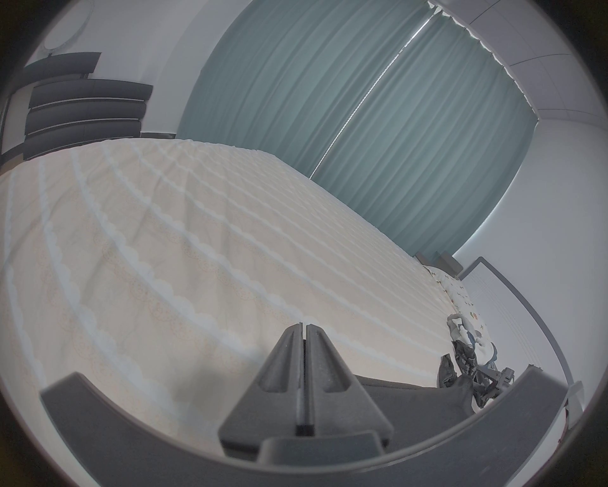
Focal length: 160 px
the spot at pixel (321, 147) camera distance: 127.2cm.
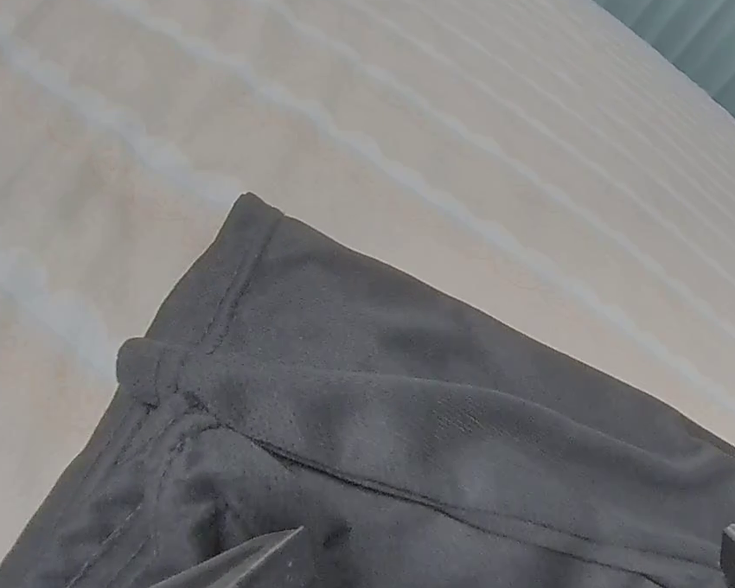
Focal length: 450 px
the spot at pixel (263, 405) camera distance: 13.7cm.
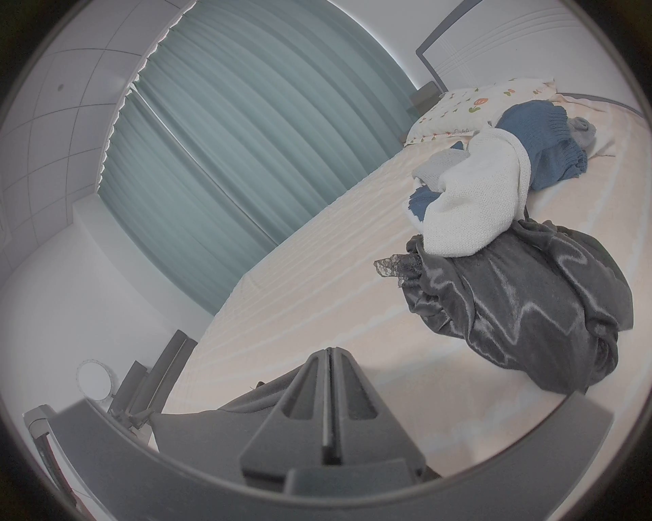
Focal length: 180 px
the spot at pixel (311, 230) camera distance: 86.6cm.
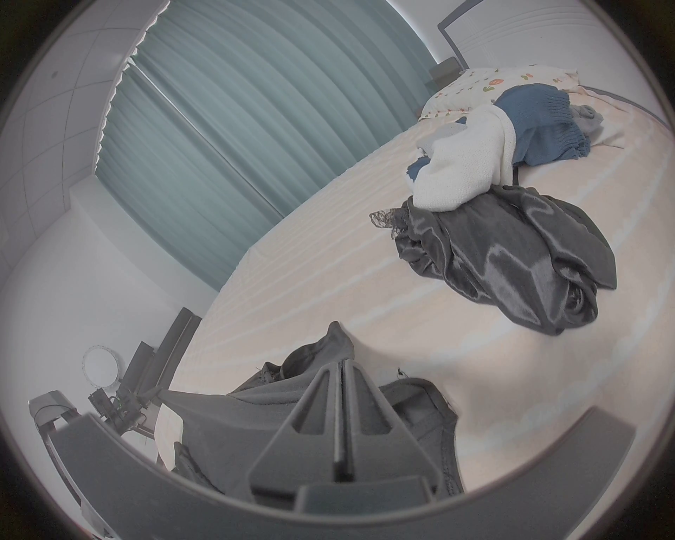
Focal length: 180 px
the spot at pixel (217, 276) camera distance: 213.9cm.
